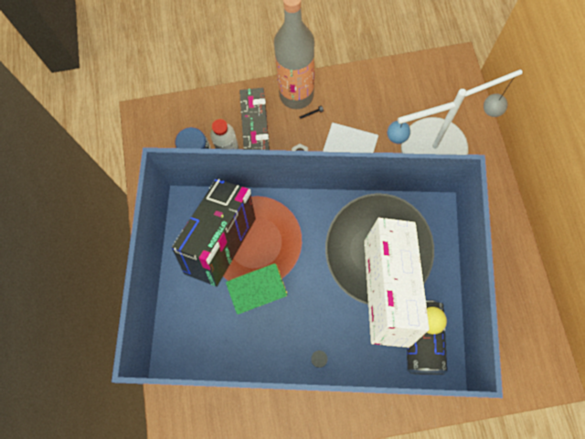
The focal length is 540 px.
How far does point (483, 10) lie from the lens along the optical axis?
2.159 m

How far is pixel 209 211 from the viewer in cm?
96.0

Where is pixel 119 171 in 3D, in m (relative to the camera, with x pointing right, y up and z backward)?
(-0.642, 0.178, -2.001)

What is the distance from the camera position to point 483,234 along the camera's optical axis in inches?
35.71

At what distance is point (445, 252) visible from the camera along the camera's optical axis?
1.055 meters

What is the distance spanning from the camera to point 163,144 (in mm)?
1149

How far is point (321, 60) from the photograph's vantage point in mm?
2114

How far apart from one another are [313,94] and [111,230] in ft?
2.286

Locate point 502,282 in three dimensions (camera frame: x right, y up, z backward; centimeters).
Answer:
(40.3, -12.0, -103.8)

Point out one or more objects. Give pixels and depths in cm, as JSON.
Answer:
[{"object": "box", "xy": [215, 232], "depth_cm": 93.4}, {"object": "bottle", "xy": [294, 58], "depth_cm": 98.6}, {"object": "ball", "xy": [495, 105], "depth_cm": 99.0}]

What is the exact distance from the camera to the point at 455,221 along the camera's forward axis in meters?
1.074

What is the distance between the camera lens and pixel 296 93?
1.101m

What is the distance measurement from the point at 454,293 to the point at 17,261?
797 millimetres

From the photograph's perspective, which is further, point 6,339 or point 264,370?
point 264,370

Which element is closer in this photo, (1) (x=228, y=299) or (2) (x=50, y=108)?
(1) (x=228, y=299)

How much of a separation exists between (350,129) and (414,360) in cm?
49.7

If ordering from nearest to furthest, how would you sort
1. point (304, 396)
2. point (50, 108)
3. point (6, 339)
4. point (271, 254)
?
point (6, 339) → point (304, 396) → point (271, 254) → point (50, 108)

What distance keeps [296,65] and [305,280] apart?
1.337 ft
